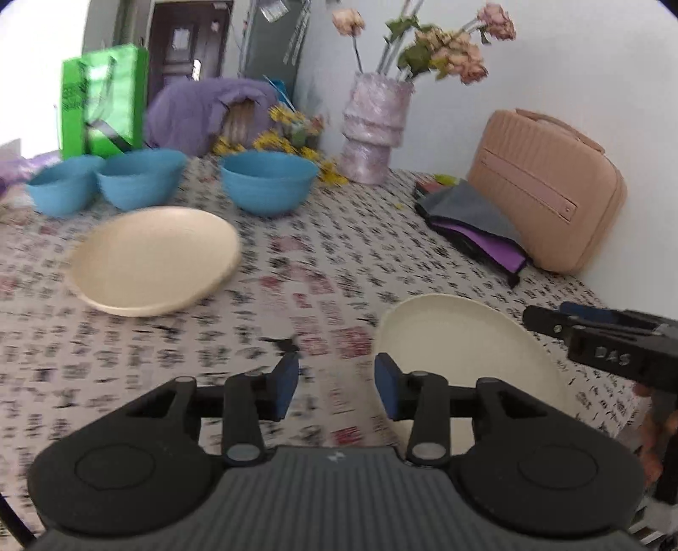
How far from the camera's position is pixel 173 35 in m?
2.924

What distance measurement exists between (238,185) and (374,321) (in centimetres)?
24.3

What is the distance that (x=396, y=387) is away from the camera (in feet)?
0.313

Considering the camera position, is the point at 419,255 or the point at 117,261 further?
the point at 419,255

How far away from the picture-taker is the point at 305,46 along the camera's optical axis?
2.263 meters

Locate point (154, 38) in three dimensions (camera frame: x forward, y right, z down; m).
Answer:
(2.843, -2.527, -3.377)

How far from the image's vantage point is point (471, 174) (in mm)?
595

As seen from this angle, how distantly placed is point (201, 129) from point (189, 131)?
4.9cm

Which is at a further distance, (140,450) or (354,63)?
(354,63)

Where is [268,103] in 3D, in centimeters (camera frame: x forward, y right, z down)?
(102.1, -25.4, -66.4)

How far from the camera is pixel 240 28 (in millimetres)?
3185

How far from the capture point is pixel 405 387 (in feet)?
0.312

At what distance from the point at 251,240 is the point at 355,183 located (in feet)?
1.087

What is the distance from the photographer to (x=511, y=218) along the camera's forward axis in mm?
509

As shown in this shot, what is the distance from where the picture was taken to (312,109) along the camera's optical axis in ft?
6.921

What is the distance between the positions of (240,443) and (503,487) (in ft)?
0.179

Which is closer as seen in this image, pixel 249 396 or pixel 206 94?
pixel 249 396
